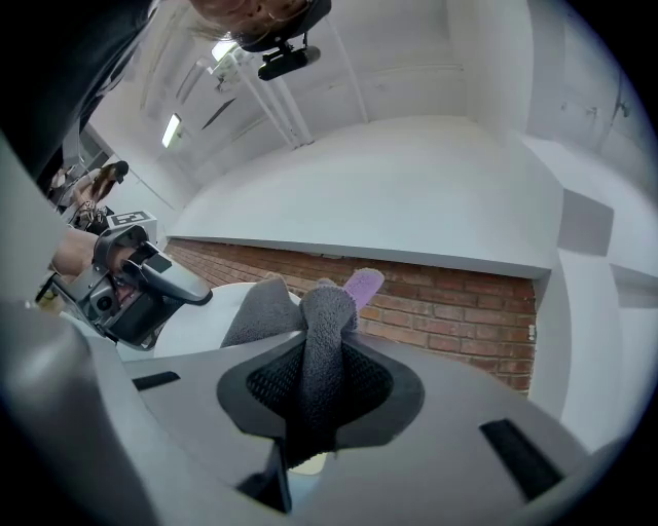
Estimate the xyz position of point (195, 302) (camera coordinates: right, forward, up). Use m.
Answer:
(-0.131, 0.128, -0.047)

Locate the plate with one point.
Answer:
(211, 321)

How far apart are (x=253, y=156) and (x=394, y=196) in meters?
2.686

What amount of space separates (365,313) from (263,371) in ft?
2.015

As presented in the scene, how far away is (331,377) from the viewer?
0.080 meters

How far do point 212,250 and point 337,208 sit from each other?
1463 millimetres

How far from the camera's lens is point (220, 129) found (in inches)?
75.48

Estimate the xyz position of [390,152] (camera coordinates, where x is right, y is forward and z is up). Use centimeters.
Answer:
(46.0, 91.2, 72.7)

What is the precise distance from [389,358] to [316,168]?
1325 mm

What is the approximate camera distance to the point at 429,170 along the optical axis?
0.696m

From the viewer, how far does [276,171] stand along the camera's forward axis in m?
1.491

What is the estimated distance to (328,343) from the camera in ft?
0.287

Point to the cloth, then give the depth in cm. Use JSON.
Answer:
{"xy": [320, 334], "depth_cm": 9.0}

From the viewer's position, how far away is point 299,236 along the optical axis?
31.59 inches

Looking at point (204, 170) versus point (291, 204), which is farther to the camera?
point (204, 170)

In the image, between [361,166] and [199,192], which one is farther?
[199,192]

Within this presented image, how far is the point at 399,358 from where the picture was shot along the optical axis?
0.211ft

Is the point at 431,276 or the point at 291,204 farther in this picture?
the point at 291,204

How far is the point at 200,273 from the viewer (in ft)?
4.394
